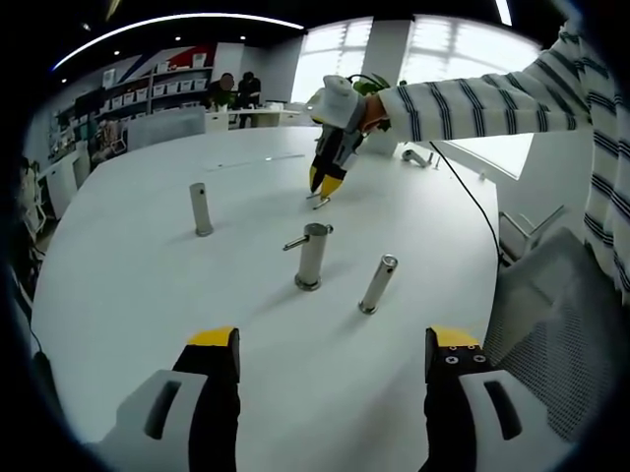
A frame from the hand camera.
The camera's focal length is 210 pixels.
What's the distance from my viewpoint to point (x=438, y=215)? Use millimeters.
410 millimetres
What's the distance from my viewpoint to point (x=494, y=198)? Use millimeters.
793 millimetres
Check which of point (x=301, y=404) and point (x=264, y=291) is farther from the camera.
Point (x=264, y=291)
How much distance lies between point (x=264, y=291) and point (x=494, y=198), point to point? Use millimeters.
1117 millimetres
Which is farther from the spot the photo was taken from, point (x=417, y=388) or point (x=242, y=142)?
Point (x=242, y=142)
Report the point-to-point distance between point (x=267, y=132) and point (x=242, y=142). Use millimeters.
282 millimetres
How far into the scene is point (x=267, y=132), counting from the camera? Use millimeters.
885 millimetres
